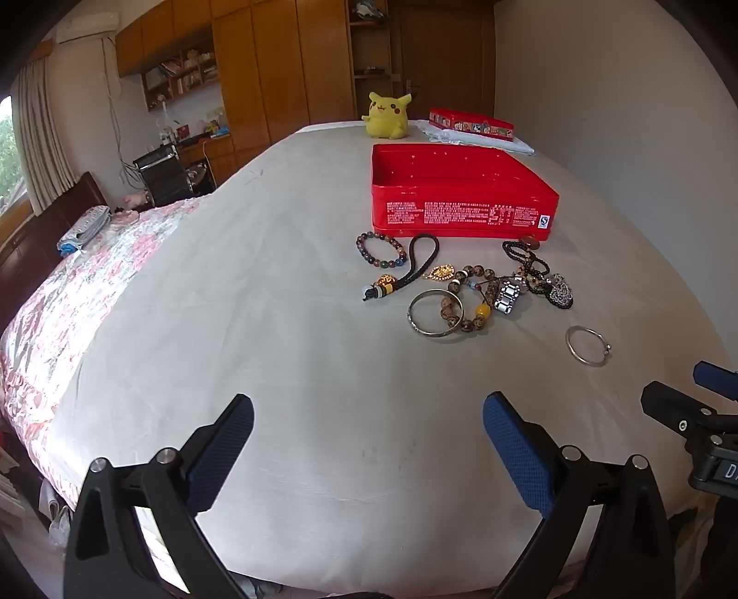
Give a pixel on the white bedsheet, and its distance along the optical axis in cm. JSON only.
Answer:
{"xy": [286, 286], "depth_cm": 28.1}

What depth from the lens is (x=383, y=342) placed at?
0.225 metres

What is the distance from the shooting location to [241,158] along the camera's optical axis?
2048 millimetres

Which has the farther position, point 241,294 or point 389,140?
point 389,140

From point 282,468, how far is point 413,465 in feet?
0.274

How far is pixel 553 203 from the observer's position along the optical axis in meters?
0.285

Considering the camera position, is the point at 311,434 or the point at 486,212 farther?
the point at 486,212

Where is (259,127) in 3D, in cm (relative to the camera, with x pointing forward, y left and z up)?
(185.0, 91.1, 155.1)

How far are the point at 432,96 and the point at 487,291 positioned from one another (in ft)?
9.153

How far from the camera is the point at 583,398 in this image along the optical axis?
169 mm

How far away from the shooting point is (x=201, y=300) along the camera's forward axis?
0.276m

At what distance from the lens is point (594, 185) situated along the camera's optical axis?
39.79 inches

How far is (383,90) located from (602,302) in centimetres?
248.3

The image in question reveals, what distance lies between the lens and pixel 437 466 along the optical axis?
153 mm

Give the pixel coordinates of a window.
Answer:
(9, 152)

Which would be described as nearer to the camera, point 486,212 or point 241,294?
point 241,294

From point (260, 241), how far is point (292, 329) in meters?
0.178

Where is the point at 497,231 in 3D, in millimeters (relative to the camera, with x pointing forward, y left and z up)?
(321, -162, 104)

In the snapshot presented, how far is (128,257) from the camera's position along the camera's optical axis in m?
1.061
